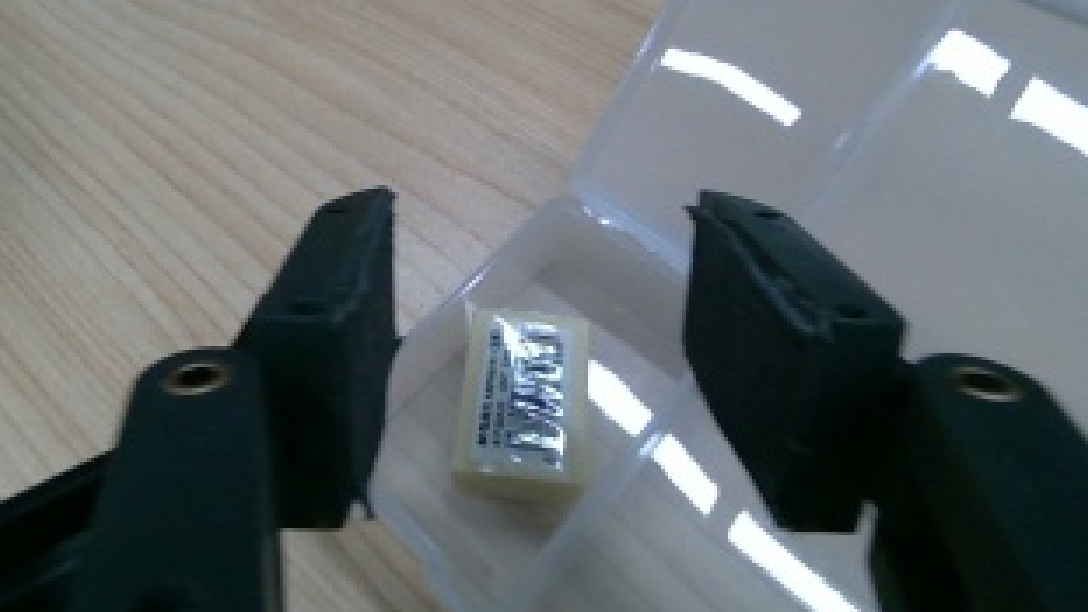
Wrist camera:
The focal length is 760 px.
The small cream wrapped eraser less wide than 0.01 metres? If something is missing from the image, reply "null".
Answer:
nope
